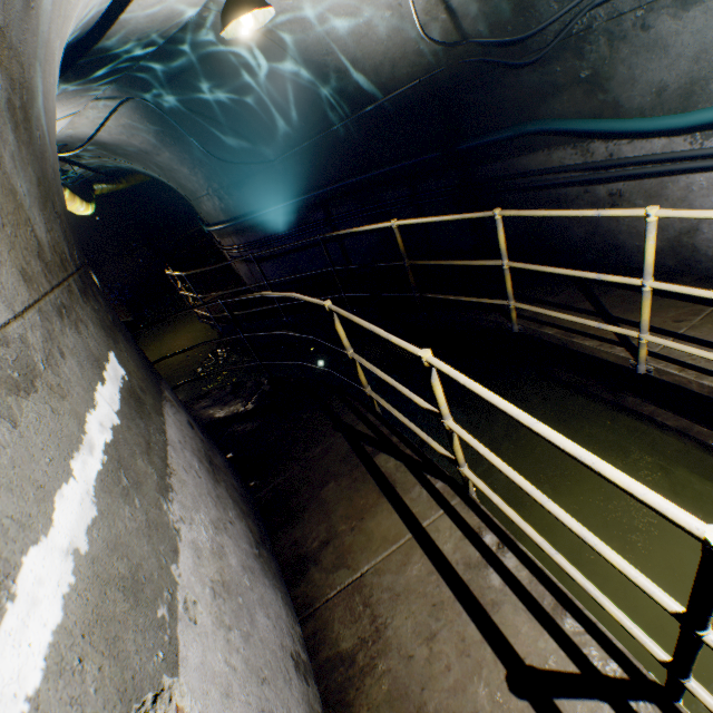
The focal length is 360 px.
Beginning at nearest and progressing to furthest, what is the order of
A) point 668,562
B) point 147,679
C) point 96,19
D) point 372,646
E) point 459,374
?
1. point 147,679
2. point 459,374
3. point 372,646
4. point 668,562
5. point 96,19

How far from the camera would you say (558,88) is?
136 inches

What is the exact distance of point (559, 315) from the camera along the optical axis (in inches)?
129

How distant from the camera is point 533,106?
370 cm

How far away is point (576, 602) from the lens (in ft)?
6.03

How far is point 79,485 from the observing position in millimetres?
1039

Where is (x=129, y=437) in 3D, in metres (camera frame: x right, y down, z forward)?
(-0.96, 0.34, 1.51)

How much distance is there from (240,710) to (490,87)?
5.21 m

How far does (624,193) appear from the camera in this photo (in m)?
3.58

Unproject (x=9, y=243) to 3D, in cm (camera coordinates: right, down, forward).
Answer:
(-115, -38, 119)

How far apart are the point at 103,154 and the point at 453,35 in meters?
6.85

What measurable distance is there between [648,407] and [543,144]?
9.55 feet

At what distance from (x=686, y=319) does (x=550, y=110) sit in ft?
7.90

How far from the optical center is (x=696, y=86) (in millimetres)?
2744

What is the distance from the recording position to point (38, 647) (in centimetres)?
69

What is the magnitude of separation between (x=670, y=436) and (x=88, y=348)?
4.33m

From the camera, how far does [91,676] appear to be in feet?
2.52

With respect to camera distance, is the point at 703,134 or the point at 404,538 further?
the point at 703,134

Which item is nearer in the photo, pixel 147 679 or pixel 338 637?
pixel 147 679

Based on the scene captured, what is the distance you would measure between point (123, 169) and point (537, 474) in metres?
13.1

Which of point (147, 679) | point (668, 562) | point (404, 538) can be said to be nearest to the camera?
point (147, 679)

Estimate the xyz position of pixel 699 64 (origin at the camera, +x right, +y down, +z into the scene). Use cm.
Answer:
(256, -219, 267)

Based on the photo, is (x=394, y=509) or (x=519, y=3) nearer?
(x=394, y=509)
